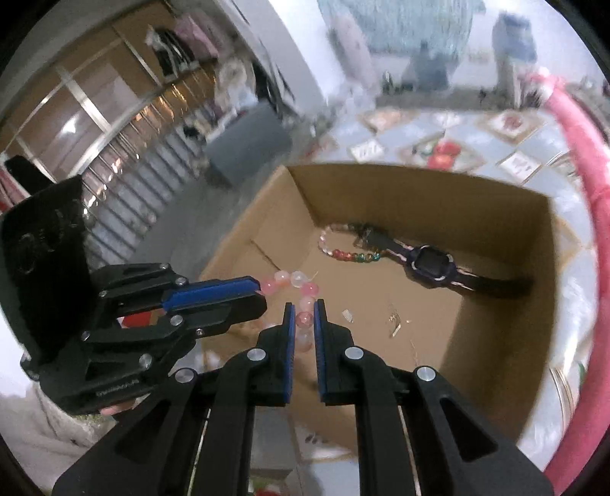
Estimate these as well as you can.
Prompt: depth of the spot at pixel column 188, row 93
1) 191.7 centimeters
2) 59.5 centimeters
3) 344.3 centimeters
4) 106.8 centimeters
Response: 1)

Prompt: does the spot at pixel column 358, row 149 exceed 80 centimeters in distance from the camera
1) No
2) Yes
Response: 1)

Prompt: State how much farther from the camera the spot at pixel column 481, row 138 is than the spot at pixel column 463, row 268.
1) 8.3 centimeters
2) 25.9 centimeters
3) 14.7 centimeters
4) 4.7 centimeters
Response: 1)

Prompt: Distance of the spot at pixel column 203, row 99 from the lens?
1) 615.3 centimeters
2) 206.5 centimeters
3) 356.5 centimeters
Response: 2)

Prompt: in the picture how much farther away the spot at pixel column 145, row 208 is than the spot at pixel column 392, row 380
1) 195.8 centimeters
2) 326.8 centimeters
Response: 1)

